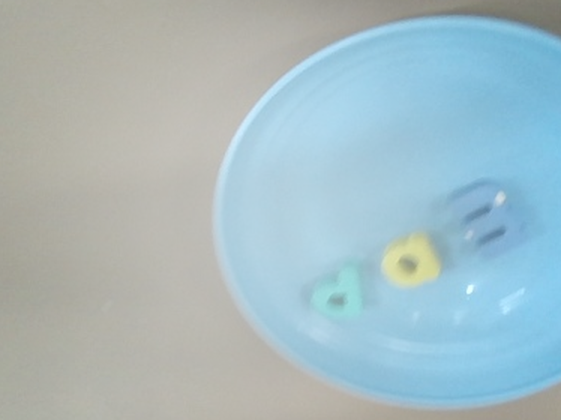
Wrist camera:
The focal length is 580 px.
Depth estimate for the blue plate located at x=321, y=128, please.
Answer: 25 centimetres
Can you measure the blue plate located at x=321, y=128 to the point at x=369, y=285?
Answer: 8 centimetres
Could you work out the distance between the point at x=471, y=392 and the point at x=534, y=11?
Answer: 18 centimetres
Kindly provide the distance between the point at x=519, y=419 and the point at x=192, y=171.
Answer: 23 centimetres
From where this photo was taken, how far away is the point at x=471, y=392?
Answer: 29 centimetres
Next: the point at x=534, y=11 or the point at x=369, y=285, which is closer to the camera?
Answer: the point at x=534, y=11
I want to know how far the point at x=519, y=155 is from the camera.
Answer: 24 centimetres
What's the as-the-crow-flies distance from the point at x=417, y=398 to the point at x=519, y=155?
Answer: 14 centimetres
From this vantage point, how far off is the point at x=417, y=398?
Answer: 29 centimetres
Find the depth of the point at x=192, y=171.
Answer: 28 centimetres
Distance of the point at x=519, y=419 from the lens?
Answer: 32 centimetres
